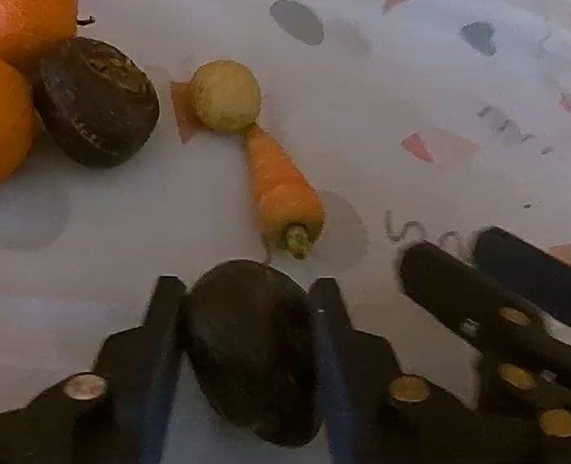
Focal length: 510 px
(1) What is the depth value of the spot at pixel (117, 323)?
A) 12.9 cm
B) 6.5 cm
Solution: A
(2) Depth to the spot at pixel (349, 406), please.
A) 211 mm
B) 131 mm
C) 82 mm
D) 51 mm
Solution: C
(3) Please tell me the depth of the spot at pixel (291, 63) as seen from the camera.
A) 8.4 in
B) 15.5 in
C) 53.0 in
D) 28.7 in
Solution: A
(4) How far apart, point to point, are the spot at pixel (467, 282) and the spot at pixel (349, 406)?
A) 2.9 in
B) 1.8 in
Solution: A
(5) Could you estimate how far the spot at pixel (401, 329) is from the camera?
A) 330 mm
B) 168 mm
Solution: B
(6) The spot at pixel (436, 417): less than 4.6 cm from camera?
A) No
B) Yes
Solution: A
